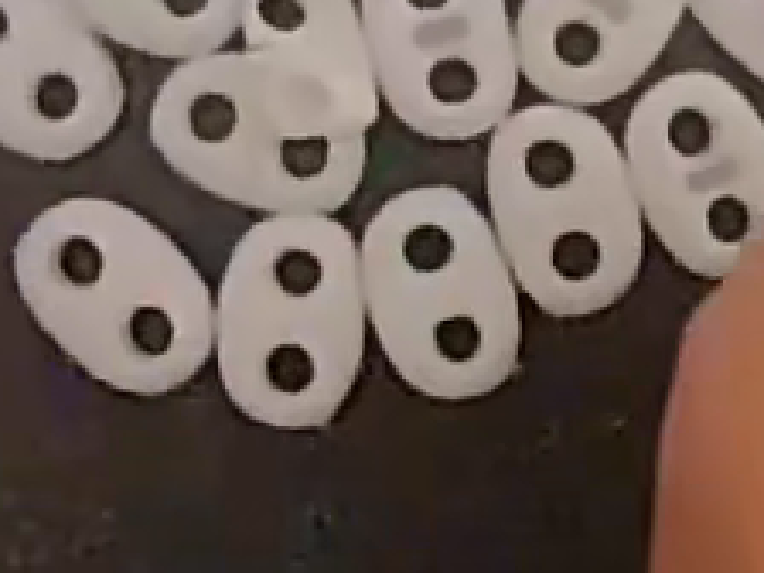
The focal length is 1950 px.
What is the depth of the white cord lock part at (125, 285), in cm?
20.4
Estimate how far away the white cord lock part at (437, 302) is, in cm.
20.6
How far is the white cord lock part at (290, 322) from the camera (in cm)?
20.5
